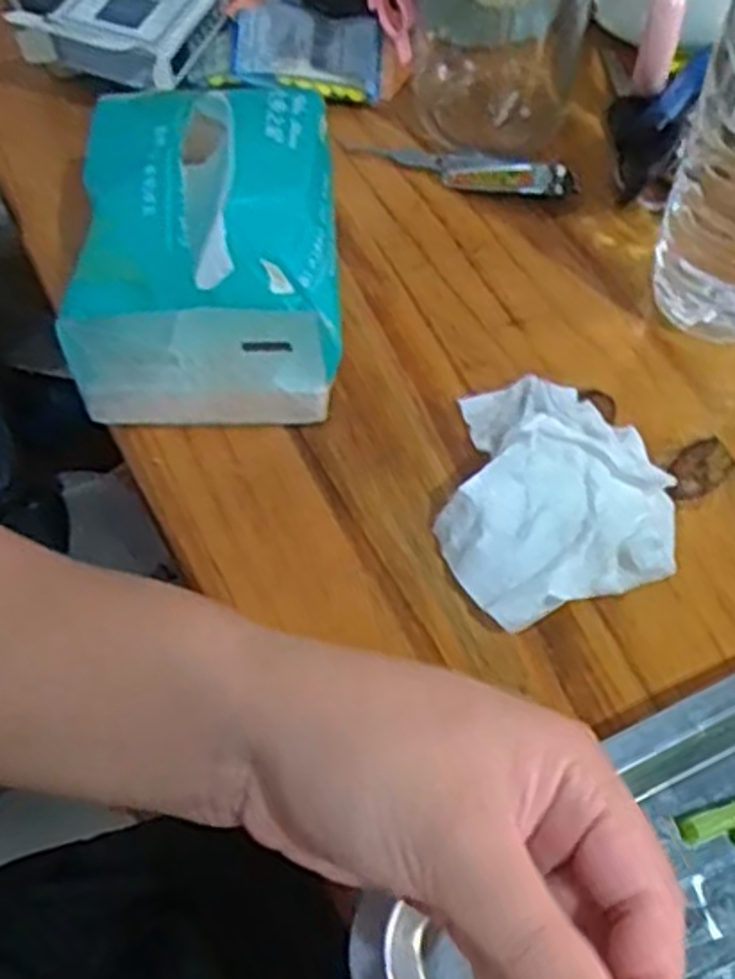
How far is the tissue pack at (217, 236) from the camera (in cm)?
39.3
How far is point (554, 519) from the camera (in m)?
0.366
